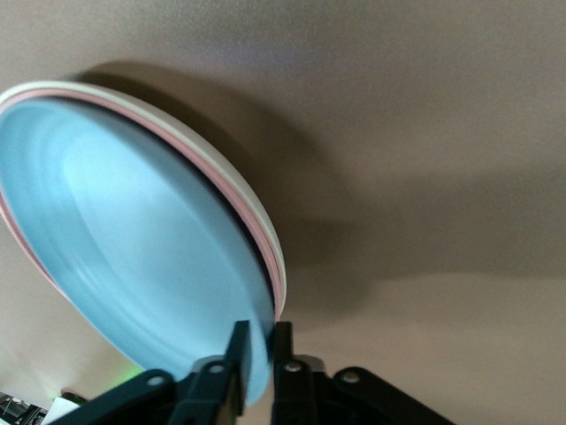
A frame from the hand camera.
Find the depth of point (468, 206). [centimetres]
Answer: 14.7
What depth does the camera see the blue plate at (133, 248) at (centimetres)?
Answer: 20.8
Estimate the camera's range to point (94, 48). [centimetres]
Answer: 16.3
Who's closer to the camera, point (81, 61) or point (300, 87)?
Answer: point (300, 87)
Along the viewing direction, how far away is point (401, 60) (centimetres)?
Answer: 12.2
